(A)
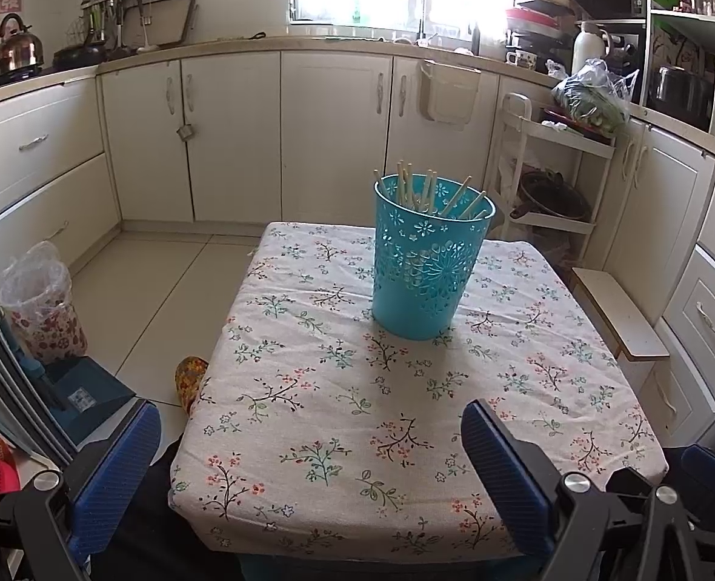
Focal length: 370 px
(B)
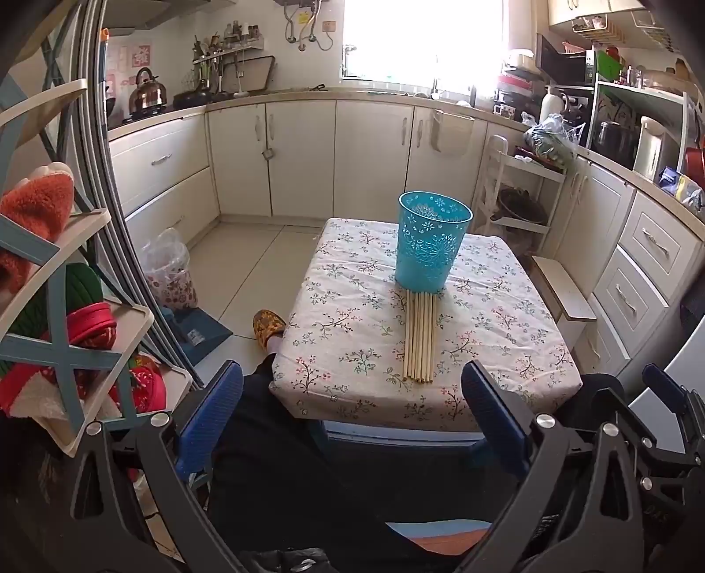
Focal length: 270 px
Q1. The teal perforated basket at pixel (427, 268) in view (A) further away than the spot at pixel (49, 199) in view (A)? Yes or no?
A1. no

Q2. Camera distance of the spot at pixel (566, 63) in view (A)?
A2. approx. 45.9 inches

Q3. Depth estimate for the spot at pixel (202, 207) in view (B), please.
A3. approx. 53.3 inches

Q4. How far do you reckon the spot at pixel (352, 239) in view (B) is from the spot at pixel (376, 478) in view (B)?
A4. approx. 24.3 inches

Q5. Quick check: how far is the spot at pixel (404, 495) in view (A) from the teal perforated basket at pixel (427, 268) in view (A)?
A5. approx. 8.3 inches

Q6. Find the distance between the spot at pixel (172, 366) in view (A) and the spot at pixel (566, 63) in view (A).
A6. approx. 71.9 inches

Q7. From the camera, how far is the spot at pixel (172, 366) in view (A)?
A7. approx. 34.9 inches

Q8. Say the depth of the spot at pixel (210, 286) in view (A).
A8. approx. 46.8 inches

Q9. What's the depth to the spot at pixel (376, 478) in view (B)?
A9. approx. 22.7 inches

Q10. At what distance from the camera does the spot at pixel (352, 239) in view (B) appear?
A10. approx. 24.9 inches

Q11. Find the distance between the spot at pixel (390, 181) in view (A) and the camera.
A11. approx. 16.5 inches

